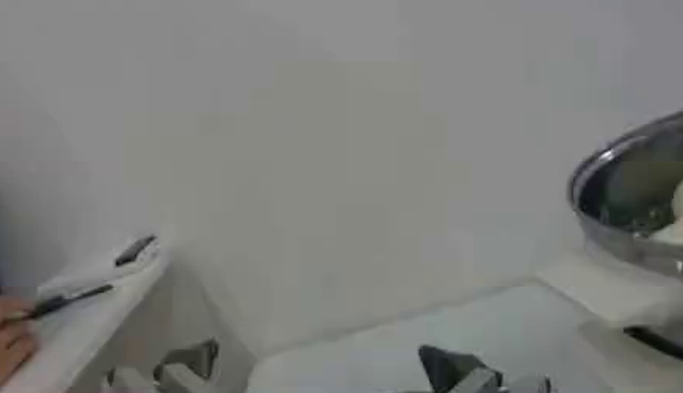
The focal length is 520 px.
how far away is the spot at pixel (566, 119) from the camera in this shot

66.1 cm.

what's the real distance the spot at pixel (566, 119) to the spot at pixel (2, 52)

75.5 cm.

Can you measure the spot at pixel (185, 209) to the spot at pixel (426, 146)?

34.6 cm.

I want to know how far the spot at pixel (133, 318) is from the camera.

77.5 cm.

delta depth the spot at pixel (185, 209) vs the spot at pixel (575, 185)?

32.1 cm.

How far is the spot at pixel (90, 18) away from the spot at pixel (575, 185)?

62.0 cm.

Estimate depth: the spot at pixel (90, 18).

67.1 cm.

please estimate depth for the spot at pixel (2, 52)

68.9 cm.

